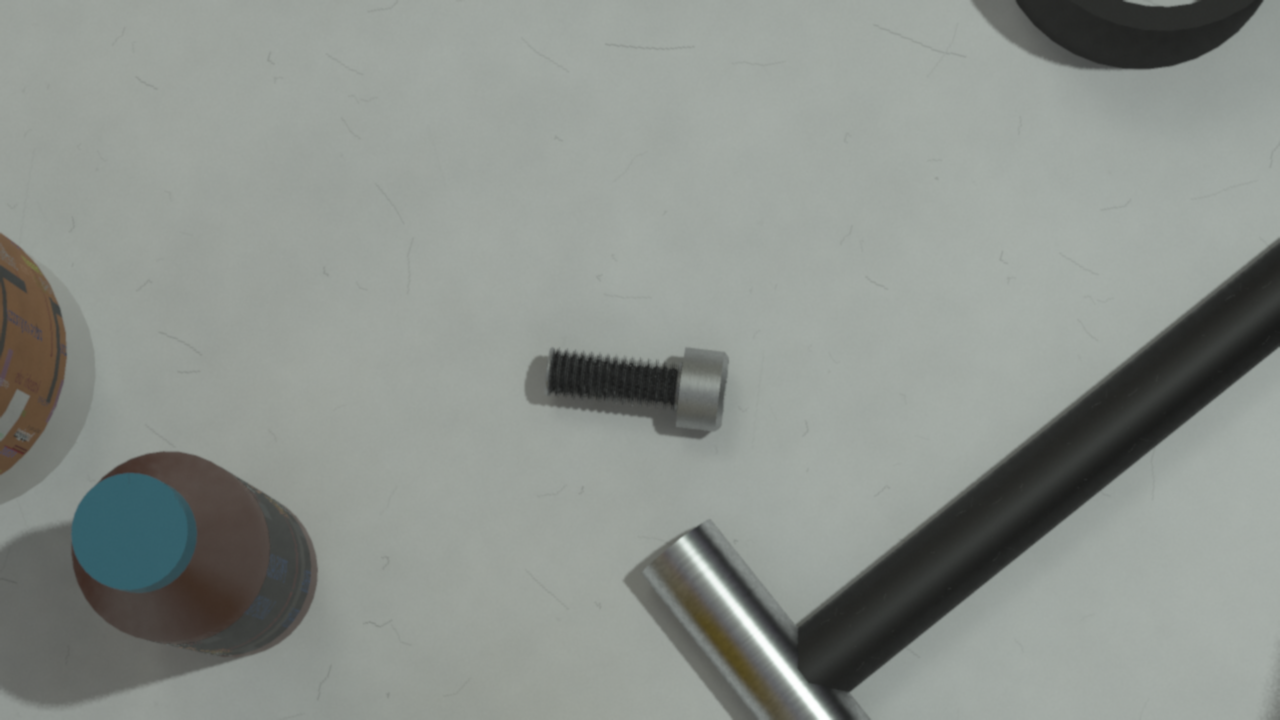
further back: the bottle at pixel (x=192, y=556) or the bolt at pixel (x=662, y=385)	the bolt
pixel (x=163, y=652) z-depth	88.4 centimeters
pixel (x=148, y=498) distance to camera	73.1 centimeters
